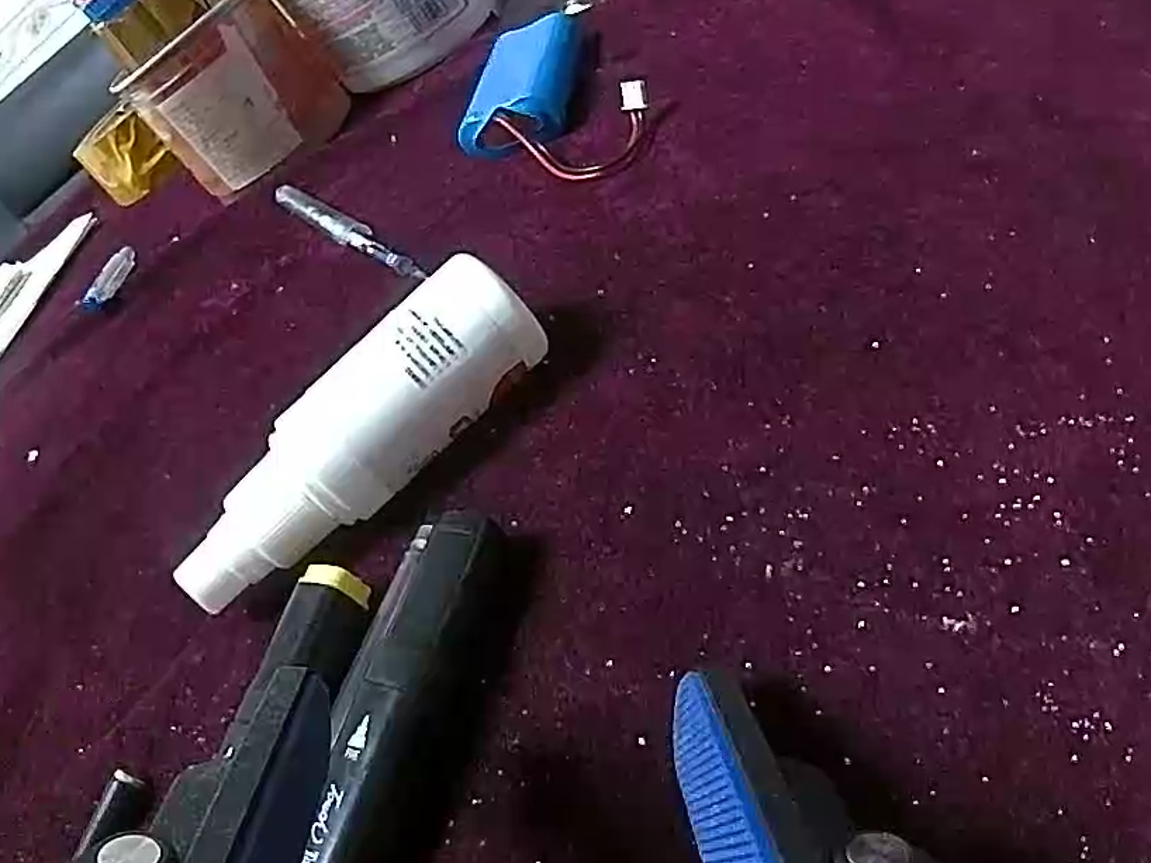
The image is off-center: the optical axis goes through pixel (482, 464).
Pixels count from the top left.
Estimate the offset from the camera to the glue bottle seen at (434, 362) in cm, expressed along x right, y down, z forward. (-1.1, -2.2, 17.3)
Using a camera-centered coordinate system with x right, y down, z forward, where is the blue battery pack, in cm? (1.2, -12.5, 25.1)
